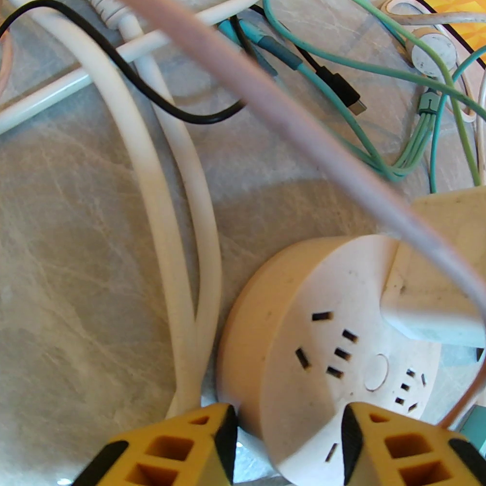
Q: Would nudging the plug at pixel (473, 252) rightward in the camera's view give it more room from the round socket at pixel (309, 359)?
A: yes
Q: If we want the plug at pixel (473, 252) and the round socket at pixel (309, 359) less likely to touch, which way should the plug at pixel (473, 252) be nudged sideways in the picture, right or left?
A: right
